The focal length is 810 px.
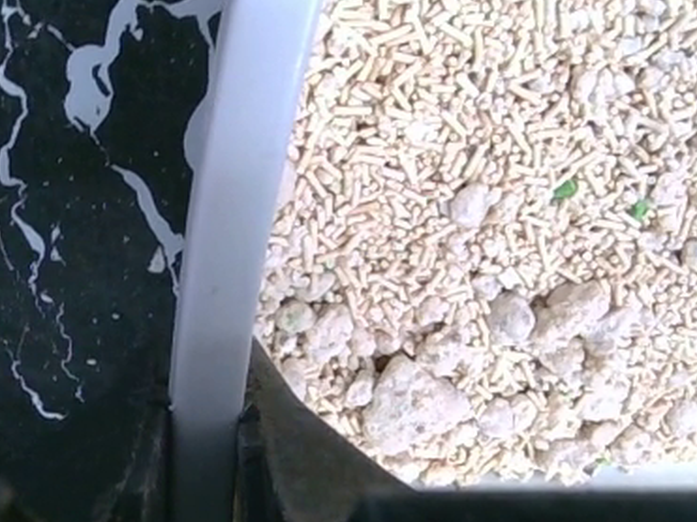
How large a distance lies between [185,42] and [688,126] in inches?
4.35

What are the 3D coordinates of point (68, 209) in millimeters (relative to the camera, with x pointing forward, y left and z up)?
(195, 70, 13)

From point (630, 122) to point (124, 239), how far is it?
120 mm

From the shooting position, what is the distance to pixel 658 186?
0.631 feet

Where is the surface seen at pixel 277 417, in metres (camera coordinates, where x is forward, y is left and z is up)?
(0.099, 0.009, -0.019)

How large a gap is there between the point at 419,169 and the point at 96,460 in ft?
0.36

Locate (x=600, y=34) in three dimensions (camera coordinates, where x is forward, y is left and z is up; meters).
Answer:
(0.172, -0.049, 0.045)

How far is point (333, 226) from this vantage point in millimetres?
175

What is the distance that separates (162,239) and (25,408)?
70mm

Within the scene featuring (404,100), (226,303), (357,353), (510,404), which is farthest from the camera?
(510,404)

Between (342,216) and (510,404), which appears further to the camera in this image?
(510,404)

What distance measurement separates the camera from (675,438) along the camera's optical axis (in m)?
0.23

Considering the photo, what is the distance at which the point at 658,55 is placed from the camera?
0.18 metres

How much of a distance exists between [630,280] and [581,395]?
0.105 ft

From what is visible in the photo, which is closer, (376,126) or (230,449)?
(230,449)

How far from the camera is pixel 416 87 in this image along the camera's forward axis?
168 mm

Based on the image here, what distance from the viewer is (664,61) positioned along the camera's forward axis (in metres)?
0.18

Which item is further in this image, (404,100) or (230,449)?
(404,100)

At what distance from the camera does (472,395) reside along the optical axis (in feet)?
0.67

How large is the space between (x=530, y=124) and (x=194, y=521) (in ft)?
0.38

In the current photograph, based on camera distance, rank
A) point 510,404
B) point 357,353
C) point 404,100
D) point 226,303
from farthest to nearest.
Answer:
1. point 510,404
2. point 357,353
3. point 404,100
4. point 226,303

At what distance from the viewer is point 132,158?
192 millimetres

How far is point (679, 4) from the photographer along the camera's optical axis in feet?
0.56
